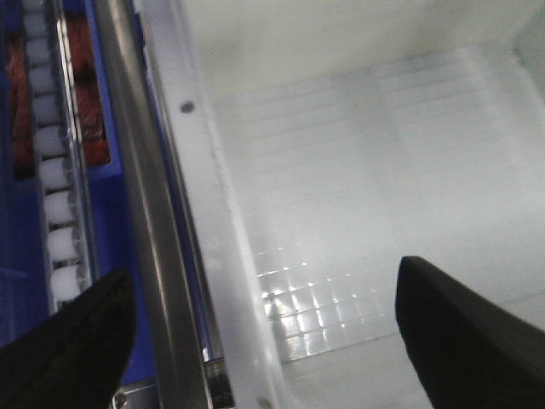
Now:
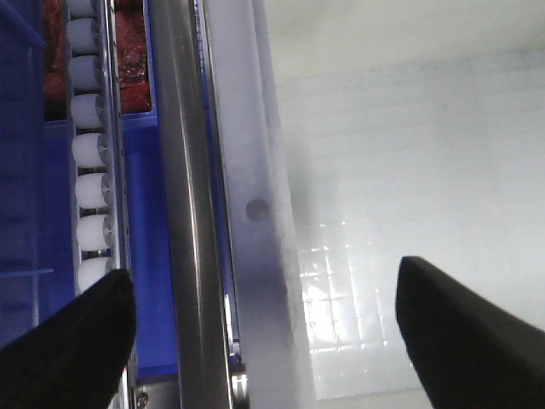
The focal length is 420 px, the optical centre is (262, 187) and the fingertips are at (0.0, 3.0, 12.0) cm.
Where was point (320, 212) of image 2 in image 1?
[266, 199]
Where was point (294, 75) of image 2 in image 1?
[229, 92]
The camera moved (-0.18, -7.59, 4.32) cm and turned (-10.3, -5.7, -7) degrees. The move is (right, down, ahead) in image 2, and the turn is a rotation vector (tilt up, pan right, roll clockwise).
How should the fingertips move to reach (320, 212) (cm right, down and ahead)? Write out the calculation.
Same point in image 1: (266, 199)
Lens distortion: small
Without the rotation = (266, 199) rotated by (10.3, 5.7, 7) degrees = (311, 126)
Shift in y = 126 - 212 = -86 px
Pixels from centre = 126 - 187 = -61 px
Depth = (focal length * move down - pixels from centre * move ahead) / shift = (420 * (-7.59) - (-61) * 4.32) / (-86) = (-3187.8 - (-263.52)) / (-86) = -2924.28 / (-86) = 34.0 cm
Right of the camera = (x - centre x) * depth / focal length = (320 - 262) * 34.0 / 420 = 4.7 cm
Down from the camera = (y - centre y) * depth / focal length = (212 - 187) * 34.0 / 420 = 2.0 cm
From the fingertips = (right, down, depth) - fingertips = (4.7, 2.0, 34.0) - (0.0, 3.0, 12.0) = (4.7, -1.0, 22.0) cm
Between the fingers? no
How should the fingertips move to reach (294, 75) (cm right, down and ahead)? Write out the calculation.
Same point in image 1: (229, 92)
Lens distortion: small
Without the rotation = (229, 92) rotated by (10.3, 5.7, 7) degrees = (287, 8)
Shift in y = 8 - 75 = -67 px
Pixels from centre = 8 - 187 = -179 px
Depth = (focal length * move down - pixels from centre * move ahead) / shift = (420 * (-7.59) - (-179) * 4.32) / (-67) = (-3187.8 - (-773.28)) / (-67) = -2414.52 / (-67) = 36.0 cm
Right of the camera = (x - centre x) * depth / focal length = (294 - 262) * 36.0 / 420 = 2.7 cm
Down from the camera = (y - centre y) * depth / focal length = (75 - 187) * 36.0 / 420 = -9.6 cm
From the fingertips = (right, down, depth) - fingertips = (2.7, -9.6, 36.0) - (0.0, 3.0, 12.0) = (2.7, -12.6, 24.0) cm
Between the fingers? no
